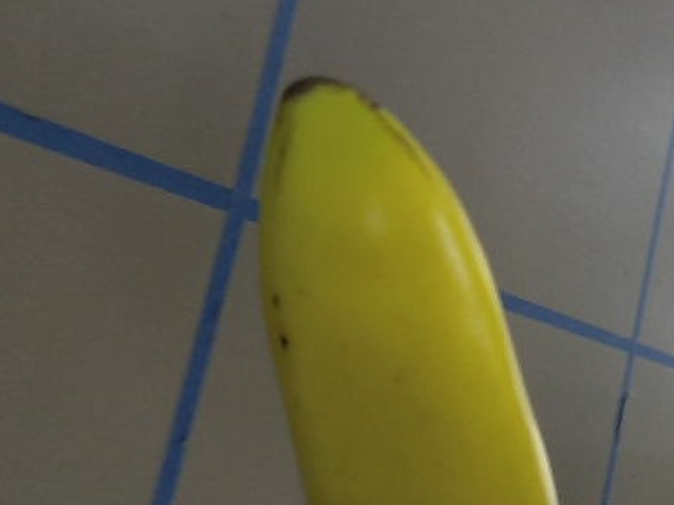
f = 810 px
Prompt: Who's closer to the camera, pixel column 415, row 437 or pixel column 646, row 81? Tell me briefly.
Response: Pixel column 415, row 437, it seems.

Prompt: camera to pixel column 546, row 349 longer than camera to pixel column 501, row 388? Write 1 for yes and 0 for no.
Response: 1

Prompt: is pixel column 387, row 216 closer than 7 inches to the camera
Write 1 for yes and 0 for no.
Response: 1

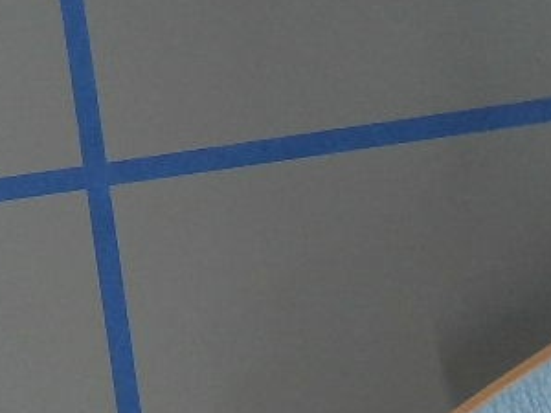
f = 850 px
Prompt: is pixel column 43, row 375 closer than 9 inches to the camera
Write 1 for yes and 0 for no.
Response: 0

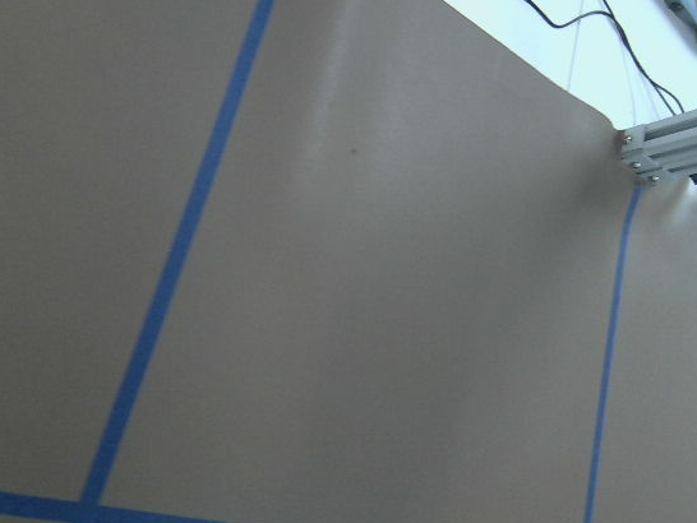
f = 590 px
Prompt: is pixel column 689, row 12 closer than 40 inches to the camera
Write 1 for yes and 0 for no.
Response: 1

